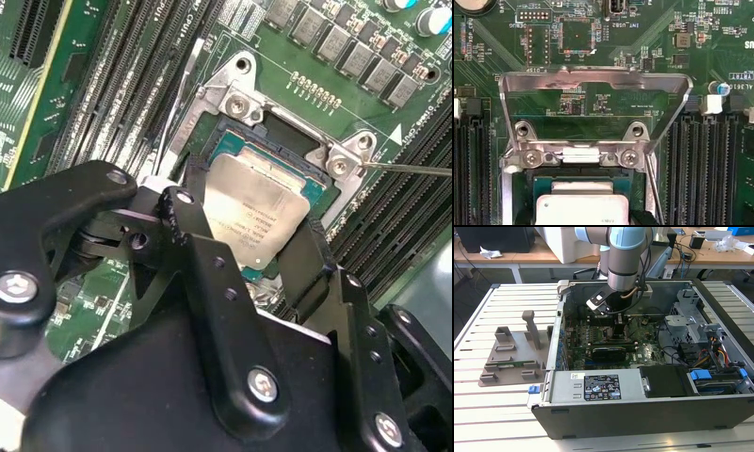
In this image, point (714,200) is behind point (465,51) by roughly 24 mm.
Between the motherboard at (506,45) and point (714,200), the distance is 129 mm.
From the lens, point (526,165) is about 154 mm away.
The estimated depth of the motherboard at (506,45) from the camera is 152 mm.
